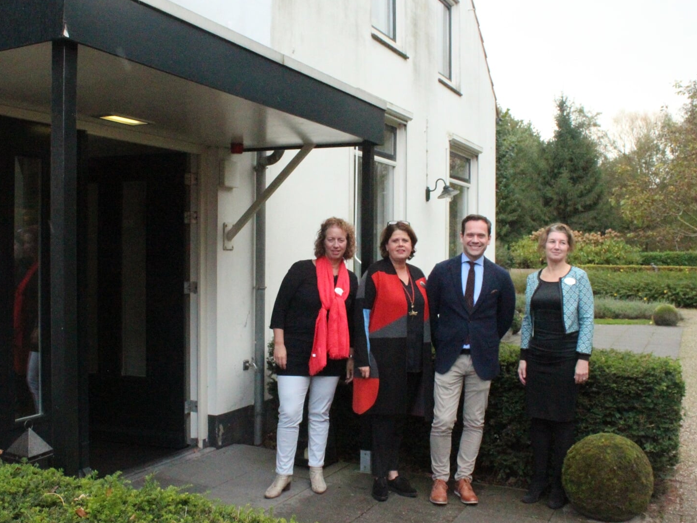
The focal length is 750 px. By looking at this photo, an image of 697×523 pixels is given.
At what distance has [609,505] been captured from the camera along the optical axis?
452 cm

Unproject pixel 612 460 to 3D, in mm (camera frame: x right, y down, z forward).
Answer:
(1565, 1180, 4501)

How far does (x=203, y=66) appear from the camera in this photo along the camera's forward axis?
3.79 meters

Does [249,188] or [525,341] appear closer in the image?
[525,341]

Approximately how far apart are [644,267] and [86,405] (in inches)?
1148

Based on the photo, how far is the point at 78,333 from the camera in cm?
357

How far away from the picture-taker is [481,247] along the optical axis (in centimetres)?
494

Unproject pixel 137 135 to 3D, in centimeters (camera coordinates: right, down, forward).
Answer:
(-157, -94, 550)

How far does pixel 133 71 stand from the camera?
12.2ft

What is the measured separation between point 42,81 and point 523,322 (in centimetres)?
334

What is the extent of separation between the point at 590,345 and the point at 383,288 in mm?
1351

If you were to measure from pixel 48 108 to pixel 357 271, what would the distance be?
14.6 feet

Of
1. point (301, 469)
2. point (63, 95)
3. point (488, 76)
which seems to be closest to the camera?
point (63, 95)

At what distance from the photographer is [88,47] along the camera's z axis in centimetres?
328

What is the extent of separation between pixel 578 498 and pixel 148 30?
3.61 meters

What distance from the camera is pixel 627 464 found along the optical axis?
177 inches

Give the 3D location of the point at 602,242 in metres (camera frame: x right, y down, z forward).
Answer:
(11.25, -0.83, 33.66)

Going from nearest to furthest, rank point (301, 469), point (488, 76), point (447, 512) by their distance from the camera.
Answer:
point (447, 512) < point (301, 469) < point (488, 76)

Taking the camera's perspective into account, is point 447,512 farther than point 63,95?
Yes

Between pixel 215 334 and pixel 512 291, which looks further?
pixel 215 334

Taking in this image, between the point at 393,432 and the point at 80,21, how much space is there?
10.7 ft

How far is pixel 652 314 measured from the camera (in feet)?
56.2

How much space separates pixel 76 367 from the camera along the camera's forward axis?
10.3 ft
